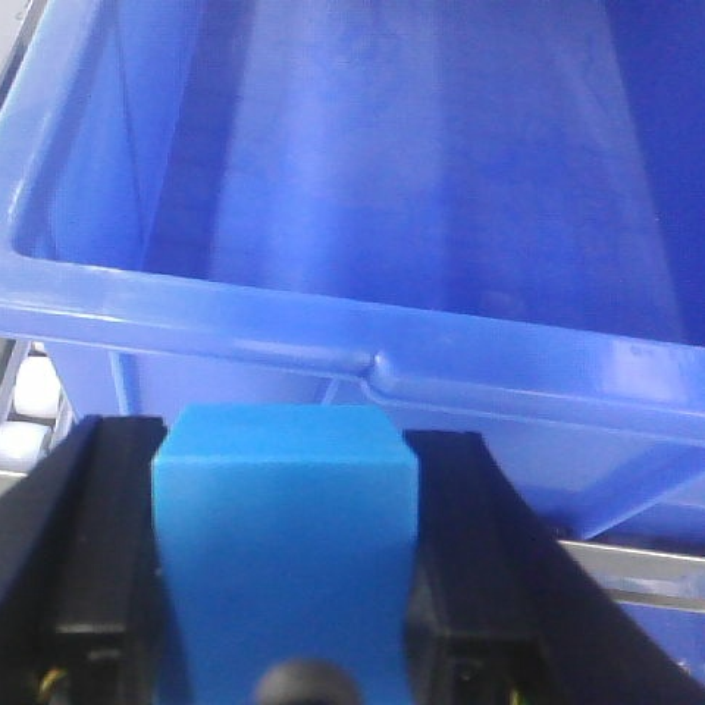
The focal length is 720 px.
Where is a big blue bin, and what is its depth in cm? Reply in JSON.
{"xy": [250, 316], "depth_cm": 18.9}
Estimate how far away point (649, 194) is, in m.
0.452
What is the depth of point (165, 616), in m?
0.096
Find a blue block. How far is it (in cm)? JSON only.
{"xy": [282, 544], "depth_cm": 9.4}
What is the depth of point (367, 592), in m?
0.095
